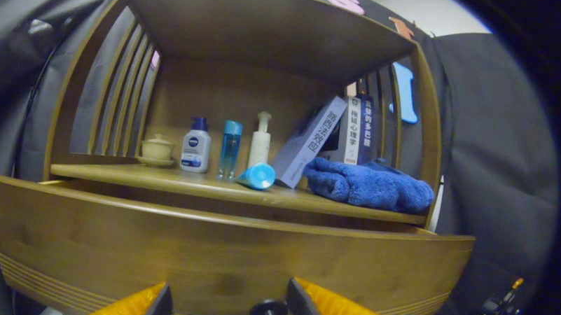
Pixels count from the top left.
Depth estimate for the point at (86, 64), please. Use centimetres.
Looking through the camera, the point at (86, 64) is about 20.9 cm away.
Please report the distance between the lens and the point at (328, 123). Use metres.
The point at (328, 123) is at a depth of 0.474 m.
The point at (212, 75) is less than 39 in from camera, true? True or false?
true
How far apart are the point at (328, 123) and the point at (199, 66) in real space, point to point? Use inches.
Going straight from the point at (328, 123) to the point at (199, 66) covers 15.4 in.
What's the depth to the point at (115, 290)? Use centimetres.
The camera sees the point at (115, 290) at a depth of 10.2 cm.
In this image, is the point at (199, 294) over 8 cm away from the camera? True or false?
true
